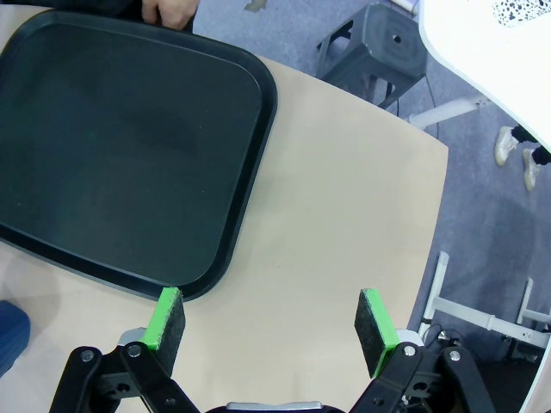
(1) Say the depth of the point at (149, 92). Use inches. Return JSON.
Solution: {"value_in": 11.2}
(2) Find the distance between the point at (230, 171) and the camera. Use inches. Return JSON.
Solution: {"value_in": 12.1}
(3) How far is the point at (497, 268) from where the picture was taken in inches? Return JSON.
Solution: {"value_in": 59.0}
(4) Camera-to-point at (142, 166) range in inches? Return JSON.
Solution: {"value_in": 11.3}
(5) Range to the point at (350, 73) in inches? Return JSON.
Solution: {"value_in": 39.5}
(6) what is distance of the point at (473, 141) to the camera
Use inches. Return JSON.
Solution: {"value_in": 57.0}
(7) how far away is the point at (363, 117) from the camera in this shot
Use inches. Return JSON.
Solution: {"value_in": 13.7}
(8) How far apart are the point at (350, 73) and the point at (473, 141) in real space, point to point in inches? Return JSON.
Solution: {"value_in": 37.2}
